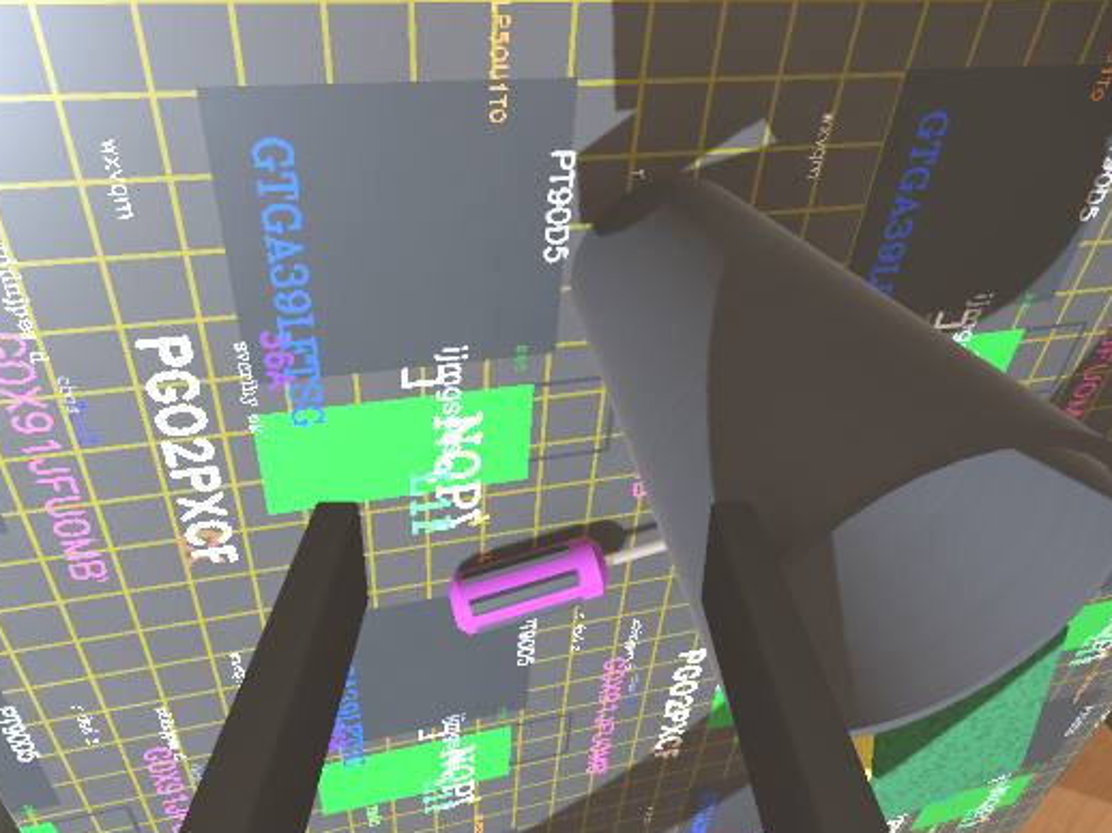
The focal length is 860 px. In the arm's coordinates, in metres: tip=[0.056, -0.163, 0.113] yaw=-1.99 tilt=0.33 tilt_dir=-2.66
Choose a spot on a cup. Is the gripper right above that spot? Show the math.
Cup: at (829, 432)
Where the gripper would land: (419, 229)
Offset right in the picture ≈ 0.044 m
Offset up in the picture ≈ 0.010 m (as if seen from straight overhead; perspective puts the point's pixel below the landing spot)
Picture right, in the arm's axes = (cos(yaw), sin(yaw)) = (cos(-1.99), sin(-1.99)) = (-0.407, -0.913)
Picture up, in the arm's axes = (-sin(yaw), cos(yaw)) = (0.913, -0.407)
Move = offset right × picture right + offset up × picture up = 0.044 × (-0.407, -0.913) + 0.010 × (0.913, -0.407) = (-0.009, -0.044) m
New position = tip + move = (0.056, -0.163) + (-0.009, -0.044) = (0.047, -0.207) m
Length of the move = √((-0.009)² + (-0.044)²) = 0.045 m
Lined up (within 0.02 m)? 0.045 ≥ 0.02, so no
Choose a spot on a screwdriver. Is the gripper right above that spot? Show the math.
Screwdriver: at (535, 582)
Where the gripper would land: (419, 229)
Offset right in the picture ≈ 0.024 m
Offset up in the picture ≈ -0.110 m
Picture right, in the arm's axes = (cos(yaw), sin(yaw)) = (cos(-1.99), sin(-1.99)) = (-0.407, -0.913)
Picture up, in the arm's axes = (-sin(yaw), cos(yaw)) = (0.913, -0.407)
Move = offset right × picture right + offset up × picture up = 0.024 × (-0.407, -0.913) + (-0.110) × (0.913, -0.407) = (-0.110, 0.023) m
New position = tip + move = (0.056, -0.163) + (-0.110, 0.023) = (-0.054, -0.140) m
Length of the move = √((-0.110)² + 0.023²) = 0.112 m
Lined up (within 0.02 m)? 0.112 ≥ 0.02, so no
